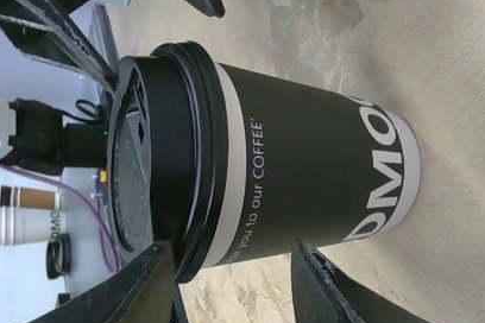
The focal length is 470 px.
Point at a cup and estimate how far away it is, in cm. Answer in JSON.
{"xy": [234, 163], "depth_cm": 14.4}
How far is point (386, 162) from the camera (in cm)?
18.8
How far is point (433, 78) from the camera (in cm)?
19.7
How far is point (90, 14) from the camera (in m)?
0.82
